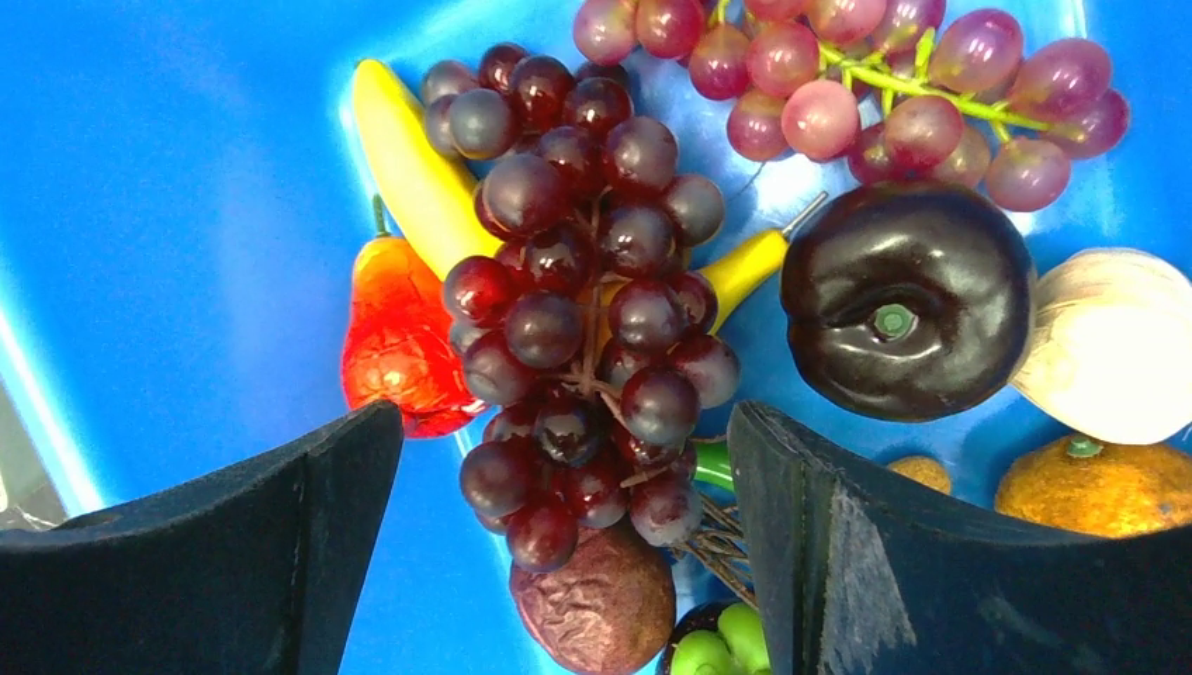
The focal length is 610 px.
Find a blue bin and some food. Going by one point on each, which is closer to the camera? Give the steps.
Blue bin: pixel (187, 217), depth: about 18.9 cm
Food: pixel (908, 267), depth: about 13.7 cm
Comparison: 13.7 < 18.9
Answer: food
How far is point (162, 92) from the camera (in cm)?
18.5
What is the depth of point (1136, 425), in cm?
14.1
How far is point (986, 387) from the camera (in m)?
0.139
